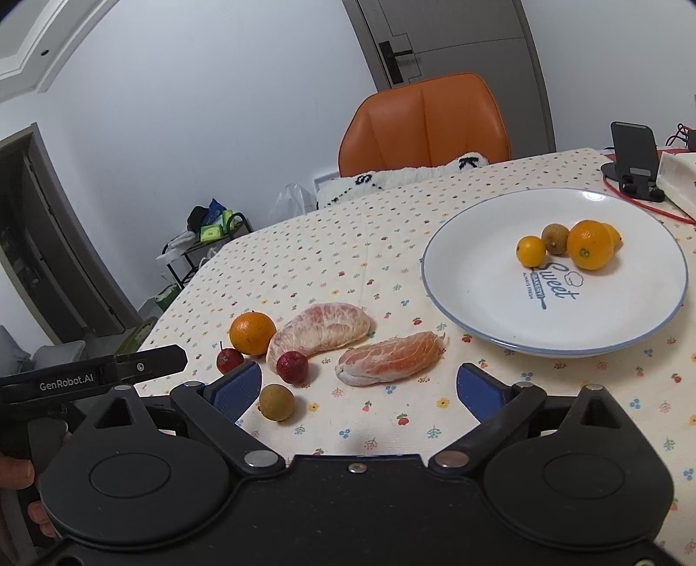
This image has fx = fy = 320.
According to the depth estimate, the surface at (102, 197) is 1.9 m from the camera.
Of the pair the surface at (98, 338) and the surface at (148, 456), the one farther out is the surface at (98, 338).
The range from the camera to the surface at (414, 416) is 0.2 m.
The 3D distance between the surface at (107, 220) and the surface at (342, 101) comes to 2.1 m.
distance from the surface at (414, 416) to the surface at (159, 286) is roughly 2.7 m
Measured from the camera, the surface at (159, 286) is 2.3 m away.
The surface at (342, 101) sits 1.5 m from the camera.
